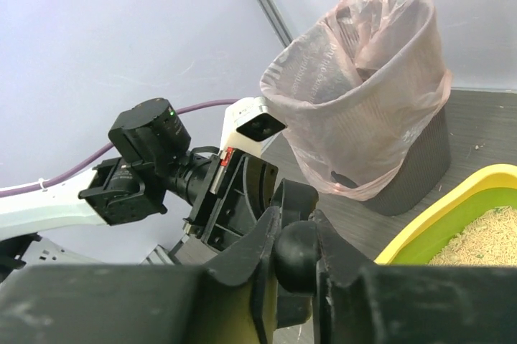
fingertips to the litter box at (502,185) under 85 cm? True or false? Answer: True.
